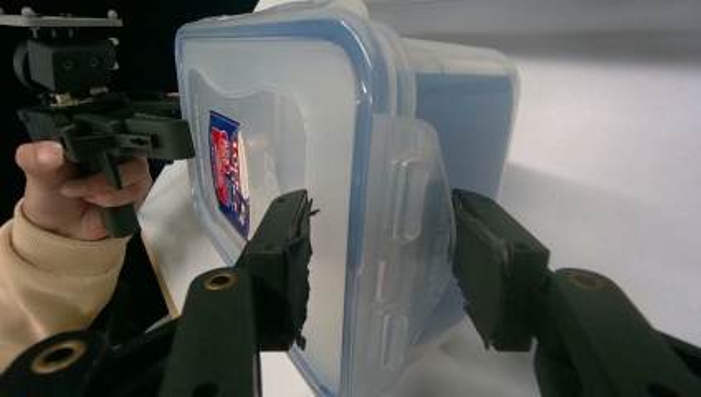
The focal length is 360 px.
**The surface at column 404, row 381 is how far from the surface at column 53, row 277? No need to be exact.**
Around 13 inches.

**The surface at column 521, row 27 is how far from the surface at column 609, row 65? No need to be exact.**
Around 2 inches.

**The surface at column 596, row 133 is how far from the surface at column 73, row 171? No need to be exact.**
Around 12 inches.

